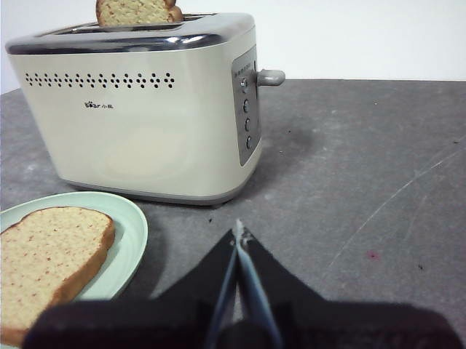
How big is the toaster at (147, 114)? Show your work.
True size ≈ 24.1 cm
Endpoints: (37, 124), (259, 104)
Apparent size = √((259 − 37)² + (124 − 104)²) = 223 px
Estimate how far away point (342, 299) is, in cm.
25.2
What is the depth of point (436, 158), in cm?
41.1
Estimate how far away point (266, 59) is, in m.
0.740
